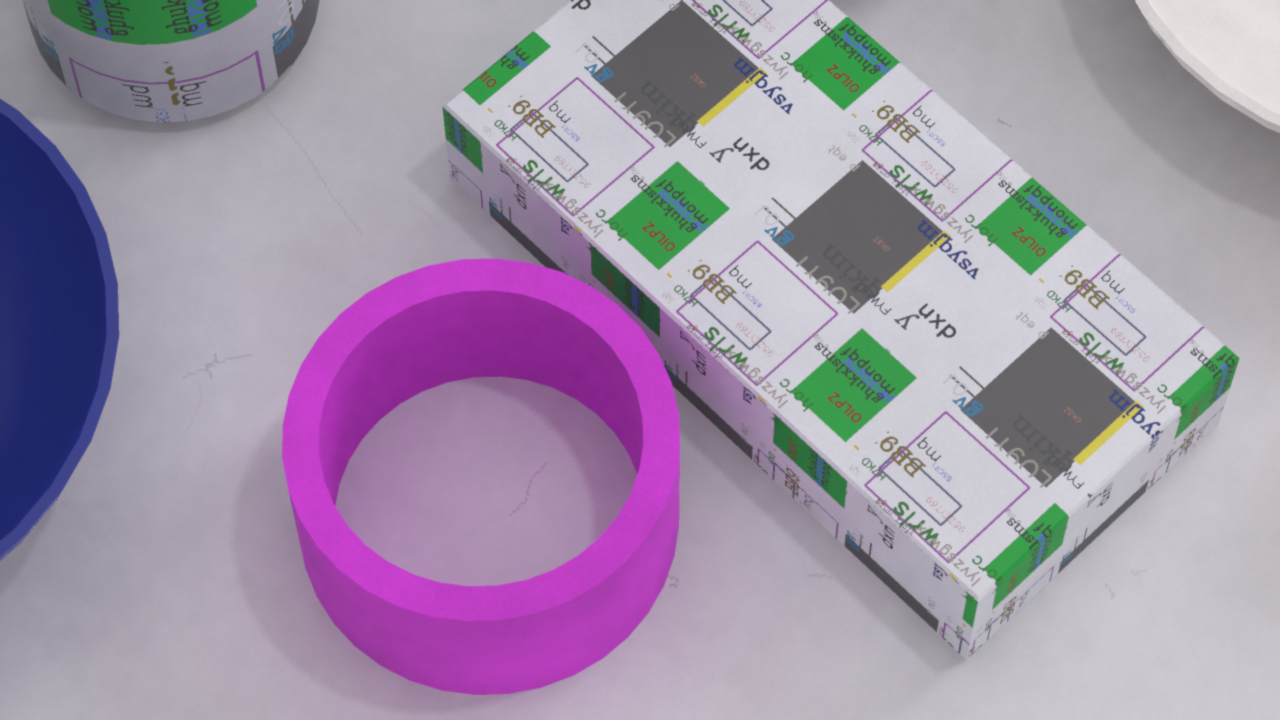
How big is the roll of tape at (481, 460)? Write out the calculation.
Real size ≈ 10.4 cm
Endpoints: (481, 259), (481, 694)
Apparent size = 694 - 259 = 435 px
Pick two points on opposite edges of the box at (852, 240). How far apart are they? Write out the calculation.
Real size ≈ 9.7 cm
Endpoints: (697, 407), (965, 120)
Apparent size = sqrt((965 - 697)^2 + (407 - 120)^2) = 393 px
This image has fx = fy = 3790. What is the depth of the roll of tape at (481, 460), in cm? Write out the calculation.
Depth = focal length * real size / apparent size = 3790 * 10.4 / 435 = 90.6 cm
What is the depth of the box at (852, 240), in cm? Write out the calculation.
Depth = focal length * real size / apparent size = 3790 * 9.7 / 393 = 93.5 cm
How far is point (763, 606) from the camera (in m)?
0.92
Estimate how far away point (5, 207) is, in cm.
93.9
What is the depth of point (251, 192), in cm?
96.7
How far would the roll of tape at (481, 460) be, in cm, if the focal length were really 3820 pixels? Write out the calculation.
Depth = focal length * real size / apparent size = 3820 * 10.4 / 435 = 91.3 cm
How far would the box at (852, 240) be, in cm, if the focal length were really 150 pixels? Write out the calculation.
Depth = focal length * real size / apparent size = 150 * 9.7 / 393 = 3.7 cm
